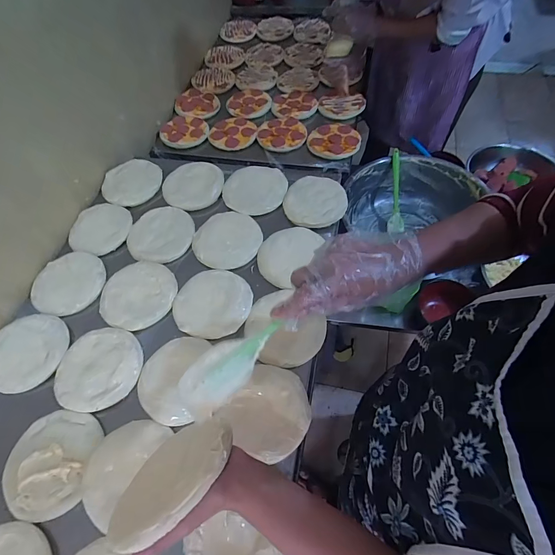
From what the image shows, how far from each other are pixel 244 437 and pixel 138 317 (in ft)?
1.006

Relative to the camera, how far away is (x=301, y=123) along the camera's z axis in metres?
1.025

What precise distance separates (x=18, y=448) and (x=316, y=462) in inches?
36.60

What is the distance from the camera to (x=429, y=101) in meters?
1.127

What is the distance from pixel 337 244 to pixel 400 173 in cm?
75.2

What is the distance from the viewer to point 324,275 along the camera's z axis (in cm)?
33.8

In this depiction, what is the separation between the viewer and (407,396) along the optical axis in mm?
390

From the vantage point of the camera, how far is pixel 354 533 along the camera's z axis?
1.089ft

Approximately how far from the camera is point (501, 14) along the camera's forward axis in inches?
35.08

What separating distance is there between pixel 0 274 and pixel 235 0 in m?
1.515

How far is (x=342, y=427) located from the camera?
1.257m

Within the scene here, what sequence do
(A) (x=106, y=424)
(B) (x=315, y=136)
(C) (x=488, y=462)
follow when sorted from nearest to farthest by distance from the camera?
(C) (x=488, y=462) → (A) (x=106, y=424) → (B) (x=315, y=136)

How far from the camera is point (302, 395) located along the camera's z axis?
53.8 cm

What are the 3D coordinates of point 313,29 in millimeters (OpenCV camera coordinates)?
(145, -990, 1338)

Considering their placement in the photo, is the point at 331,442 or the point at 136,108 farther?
the point at 331,442

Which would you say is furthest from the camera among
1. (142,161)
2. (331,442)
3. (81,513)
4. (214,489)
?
(331,442)

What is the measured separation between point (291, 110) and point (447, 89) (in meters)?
0.512

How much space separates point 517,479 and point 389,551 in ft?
0.668

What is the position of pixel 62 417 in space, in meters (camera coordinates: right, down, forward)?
(-0.357, 0.232, 0.556)

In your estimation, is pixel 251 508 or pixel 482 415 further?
pixel 251 508

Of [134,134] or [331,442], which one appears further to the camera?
[331,442]

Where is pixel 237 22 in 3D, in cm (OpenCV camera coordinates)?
(-17.0, -109.6, 144.0)

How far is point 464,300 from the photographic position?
844 millimetres
